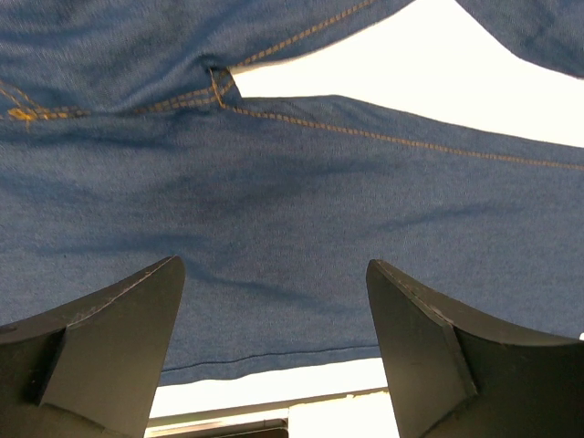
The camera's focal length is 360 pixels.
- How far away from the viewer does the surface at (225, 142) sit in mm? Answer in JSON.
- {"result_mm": 232}
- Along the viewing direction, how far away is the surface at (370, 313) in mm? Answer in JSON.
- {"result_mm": 297}
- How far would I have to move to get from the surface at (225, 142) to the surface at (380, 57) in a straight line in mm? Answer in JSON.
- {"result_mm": 117}
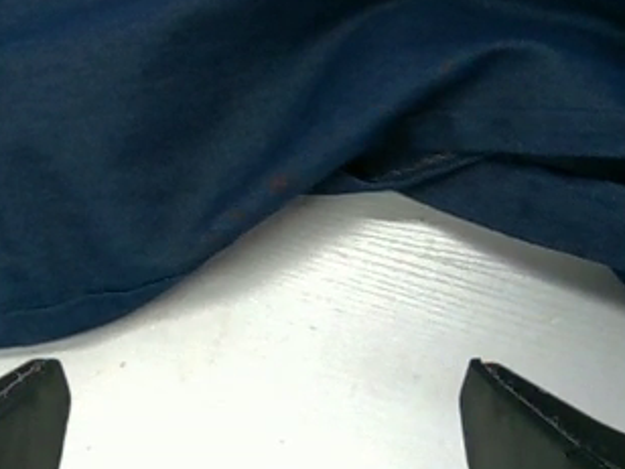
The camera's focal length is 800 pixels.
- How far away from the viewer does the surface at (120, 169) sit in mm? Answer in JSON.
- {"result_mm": 329}
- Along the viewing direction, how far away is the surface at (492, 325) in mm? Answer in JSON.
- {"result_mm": 334}
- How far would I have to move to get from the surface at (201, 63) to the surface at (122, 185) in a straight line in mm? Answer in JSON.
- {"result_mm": 60}
